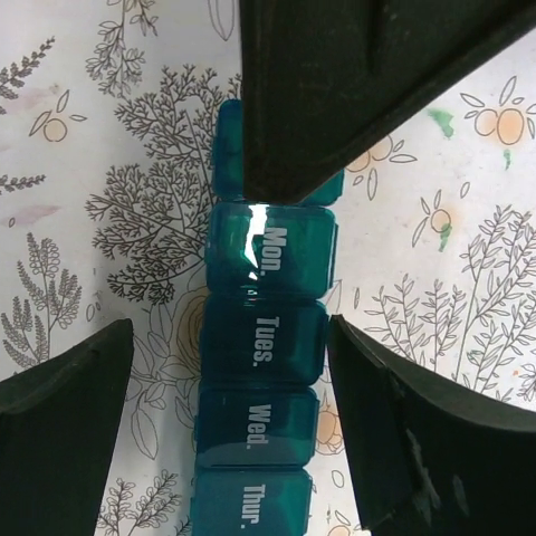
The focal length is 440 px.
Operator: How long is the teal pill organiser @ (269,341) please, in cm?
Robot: 3.9 centimetres.
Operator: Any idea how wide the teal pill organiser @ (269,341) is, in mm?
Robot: 26 millimetres.
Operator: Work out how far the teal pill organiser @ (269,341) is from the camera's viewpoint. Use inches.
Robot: 5.4 inches.
